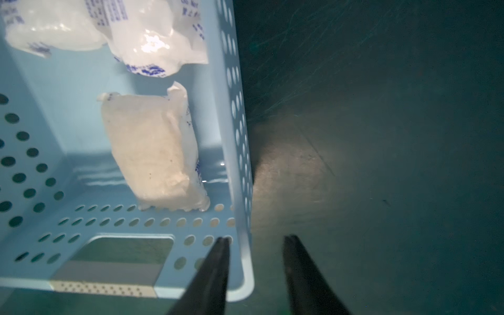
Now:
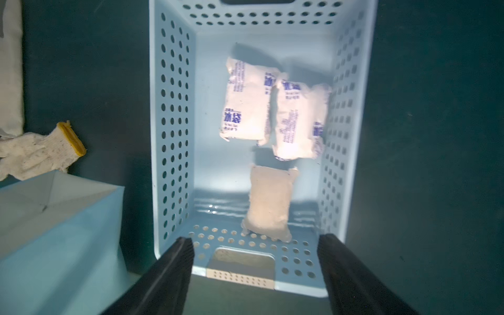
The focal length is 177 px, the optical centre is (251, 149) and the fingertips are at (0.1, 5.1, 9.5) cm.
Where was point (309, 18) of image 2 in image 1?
out of view
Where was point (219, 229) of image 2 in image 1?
[112, 205]
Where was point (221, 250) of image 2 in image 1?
[99, 239]
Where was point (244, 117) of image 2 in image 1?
out of view
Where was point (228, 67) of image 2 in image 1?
out of view
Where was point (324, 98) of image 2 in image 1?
out of view
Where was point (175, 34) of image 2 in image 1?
out of view
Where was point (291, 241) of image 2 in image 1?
[212, 207]
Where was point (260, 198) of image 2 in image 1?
[124, 153]
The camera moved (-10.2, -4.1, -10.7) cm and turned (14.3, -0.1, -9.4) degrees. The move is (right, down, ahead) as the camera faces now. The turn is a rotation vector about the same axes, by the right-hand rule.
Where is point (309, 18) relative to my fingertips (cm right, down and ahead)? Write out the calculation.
Match in image 1: out of view, so can't triangulate
Depth by eye ≈ 20.5 cm
Right of the camera ≈ 6.7 cm
Down from the camera ≈ -14.2 cm
Offset = (right, down, depth) - fingertips = (6.7, -14.2, 20.5) - (0.1, 5.1, 9.5) = (6.6, -19.3, 11.0) cm
Between the fingers? no
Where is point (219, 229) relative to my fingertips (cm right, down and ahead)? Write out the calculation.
Match in image 1: (112, 205)
Lens distortion: small
Corrected for the turn = (112, 205) rotated by (-14.3, 0.1, 9.4) degrees = (86, 231)
Disparity in x = 86 - 219 = -133 px
Pixels from centre = 86 - 251 = -165 px
Depth = (focal length · move right - pixels from centre · move ahead) / disparity = (177 · (-10.2) - (-165) · (-10.7)) / (-133) = (-1805.4 - 1765.5) / (-133) = -3570.9 / (-133) = 26.8 cm
Right of the camera ≈ -4.9 cm
Down from the camera ≈ 11.4 cm
Offset = (right, down, depth) - fingertips = (-4.9, 11.4, 26.8) - (0.1, 5.1, 9.5) = (-5.0, 6.3, 17.3) cm
Between the fingers? no
